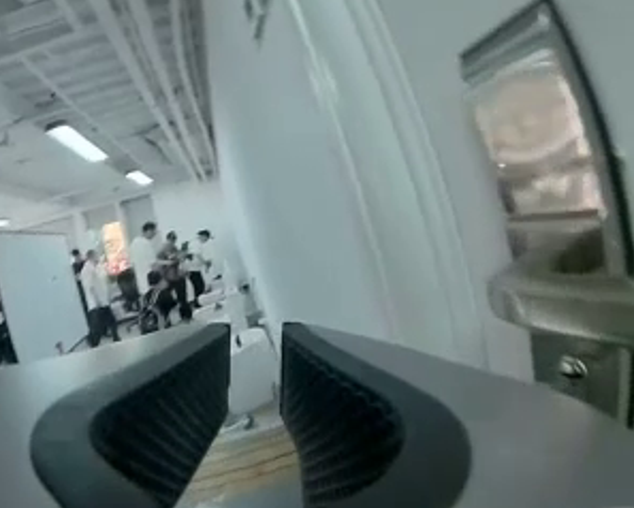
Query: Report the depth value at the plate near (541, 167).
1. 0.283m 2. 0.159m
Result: 2. 0.159m
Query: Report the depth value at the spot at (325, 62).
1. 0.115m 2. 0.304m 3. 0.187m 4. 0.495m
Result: 2. 0.304m
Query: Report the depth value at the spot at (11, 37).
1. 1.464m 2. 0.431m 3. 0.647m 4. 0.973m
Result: 4. 0.973m
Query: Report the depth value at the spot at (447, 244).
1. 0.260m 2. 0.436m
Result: 1. 0.260m
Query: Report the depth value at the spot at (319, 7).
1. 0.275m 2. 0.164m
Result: 1. 0.275m
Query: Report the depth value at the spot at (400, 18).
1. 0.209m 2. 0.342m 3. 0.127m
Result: 1. 0.209m
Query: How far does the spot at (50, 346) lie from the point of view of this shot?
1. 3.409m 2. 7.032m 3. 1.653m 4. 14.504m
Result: 3. 1.653m
